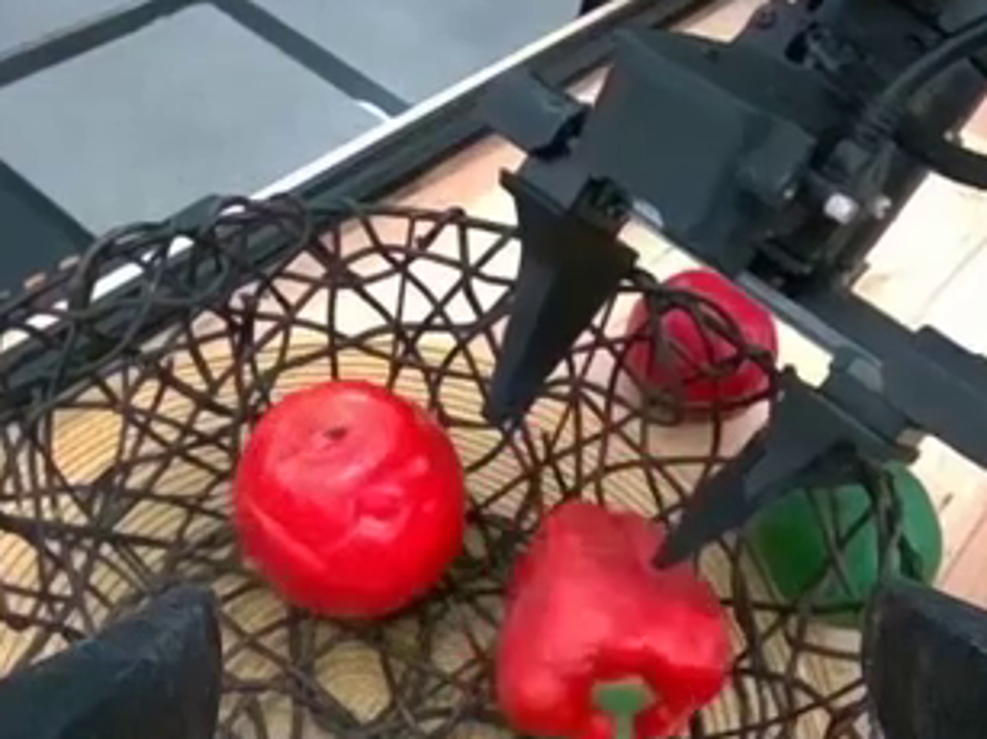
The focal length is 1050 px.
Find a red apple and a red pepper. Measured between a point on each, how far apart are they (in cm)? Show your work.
Red apple: at (348, 499), depth ~ 33.5 cm
Red pepper: at (606, 634), depth ~ 31.5 cm
Difference across the image ~ 8.9 cm
Depth difference = 33.5 - 31.5 = 2.0 cm
Straight-line distance = sqrt(difference across the image**2 + depth difference**2) = sqrt(8.9**2 + 2.0**2) = 9.1 cm
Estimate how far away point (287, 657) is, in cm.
37.3
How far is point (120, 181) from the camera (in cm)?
176.7
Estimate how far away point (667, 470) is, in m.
0.433
